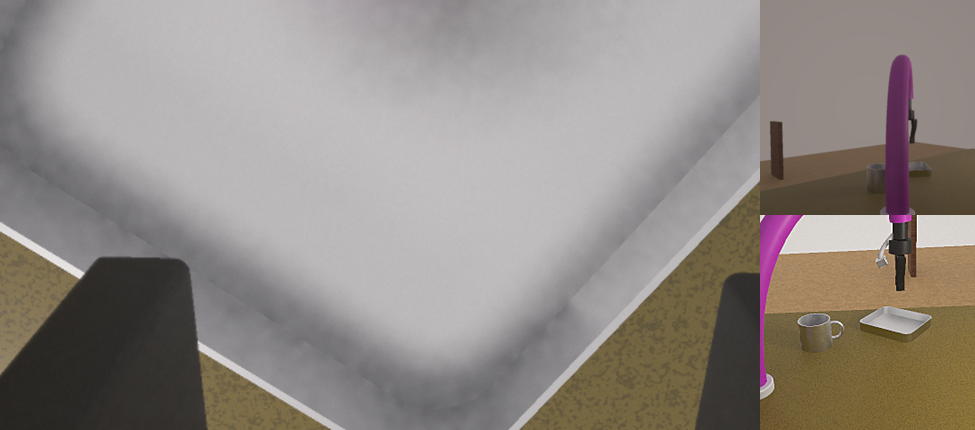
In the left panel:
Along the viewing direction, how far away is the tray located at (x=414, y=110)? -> 0.197 m
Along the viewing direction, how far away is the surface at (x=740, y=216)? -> 0.203 m
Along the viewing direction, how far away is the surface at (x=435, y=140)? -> 0.200 m
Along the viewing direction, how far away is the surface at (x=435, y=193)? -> 0.205 m
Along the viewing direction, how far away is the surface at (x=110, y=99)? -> 0.203 m
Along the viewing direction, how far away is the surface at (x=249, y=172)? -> 0.207 m
